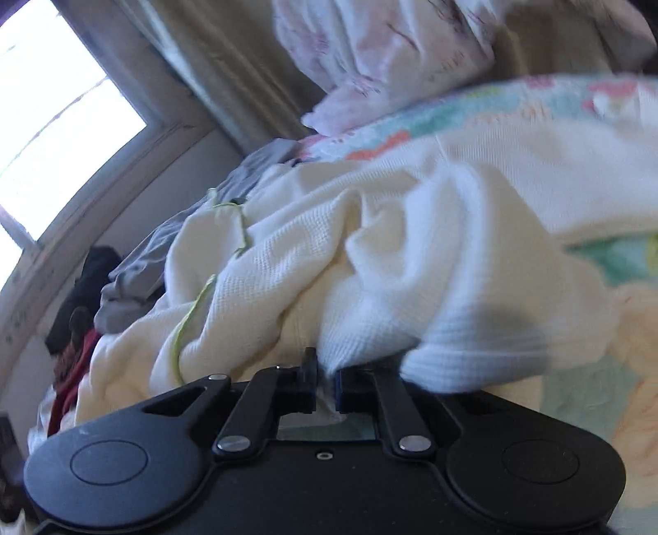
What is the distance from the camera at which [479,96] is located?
0.315 meters

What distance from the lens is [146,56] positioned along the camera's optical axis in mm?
807

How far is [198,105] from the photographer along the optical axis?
1.001 m

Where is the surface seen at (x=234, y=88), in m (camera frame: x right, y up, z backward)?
(-0.311, 0.679, -0.860)

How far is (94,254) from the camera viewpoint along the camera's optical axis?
706 mm

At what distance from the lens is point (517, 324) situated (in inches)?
2.70

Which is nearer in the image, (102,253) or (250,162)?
(250,162)

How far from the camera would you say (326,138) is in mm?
521

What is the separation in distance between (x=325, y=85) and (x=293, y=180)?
568 millimetres

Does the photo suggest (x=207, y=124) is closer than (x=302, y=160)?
No

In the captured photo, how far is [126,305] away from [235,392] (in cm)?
41.4

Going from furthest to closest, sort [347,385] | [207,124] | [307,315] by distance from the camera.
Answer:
[207,124], [307,315], [347,385]

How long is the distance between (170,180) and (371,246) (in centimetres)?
114.2

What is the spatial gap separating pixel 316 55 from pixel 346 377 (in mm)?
805

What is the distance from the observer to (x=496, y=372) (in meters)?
0.070

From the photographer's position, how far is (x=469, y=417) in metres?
0.063

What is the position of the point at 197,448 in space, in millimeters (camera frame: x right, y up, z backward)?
(-26, -34, -53)

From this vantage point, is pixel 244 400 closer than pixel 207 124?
Yes

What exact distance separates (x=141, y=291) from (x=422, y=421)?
45.9 centimetres

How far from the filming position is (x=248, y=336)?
125 mm

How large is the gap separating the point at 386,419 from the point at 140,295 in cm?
45.2

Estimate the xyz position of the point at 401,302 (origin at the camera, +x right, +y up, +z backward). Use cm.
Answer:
(2.2, -0.5, -8.6)

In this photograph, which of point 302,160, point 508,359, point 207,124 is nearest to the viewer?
point 508,359
